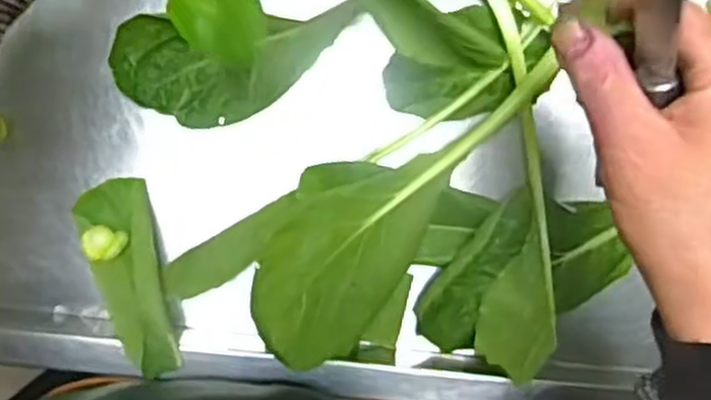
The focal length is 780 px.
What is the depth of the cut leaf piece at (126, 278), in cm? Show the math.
Opposite edges: (106, 182), (153, 378)
Real size ≈ 12.0 cm
Size in the image = √((153 - 106)² + (378 - 182)²) = 202 px
Distance = focal length · real size / size in the image = 780 · 12.0 / 202 = 46.3 cm
